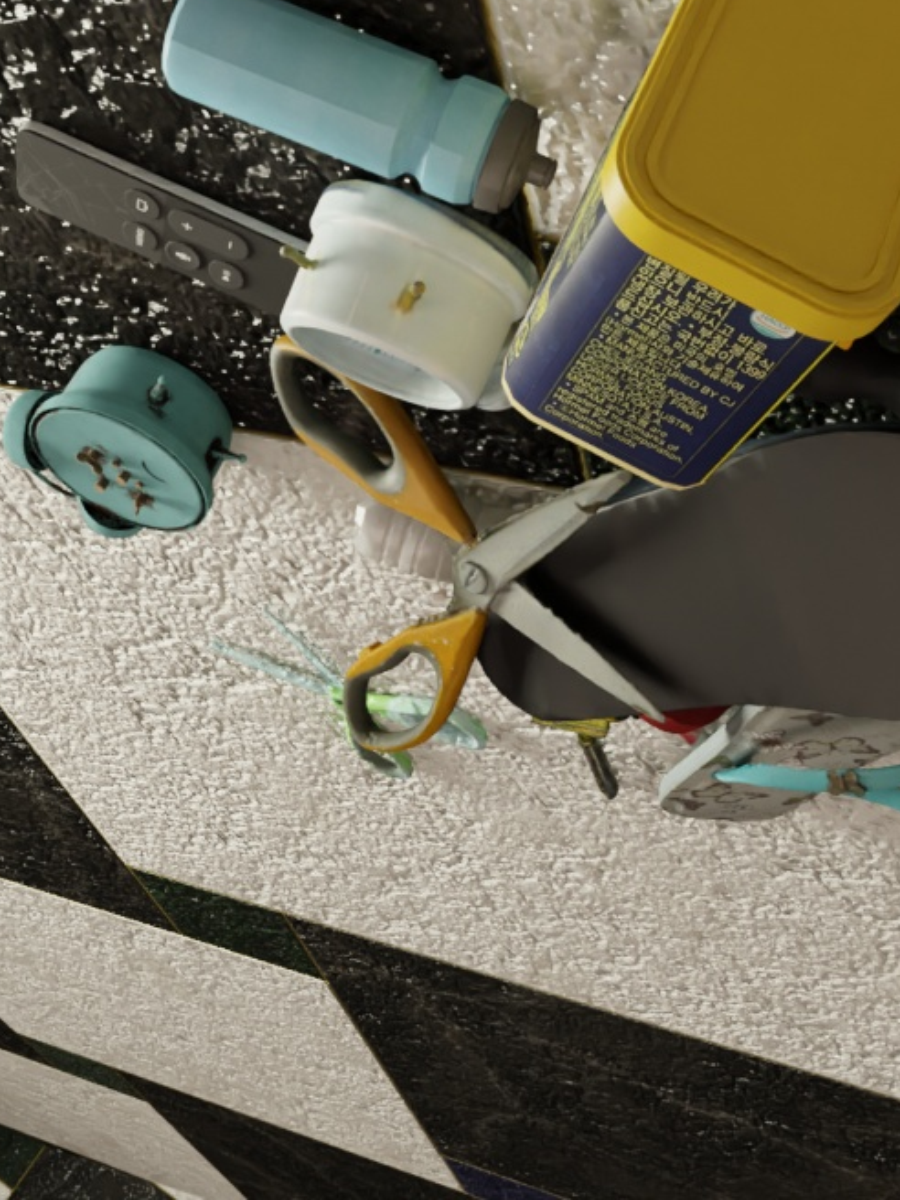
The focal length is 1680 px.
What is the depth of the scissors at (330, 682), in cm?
95.2
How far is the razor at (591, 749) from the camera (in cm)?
88.3
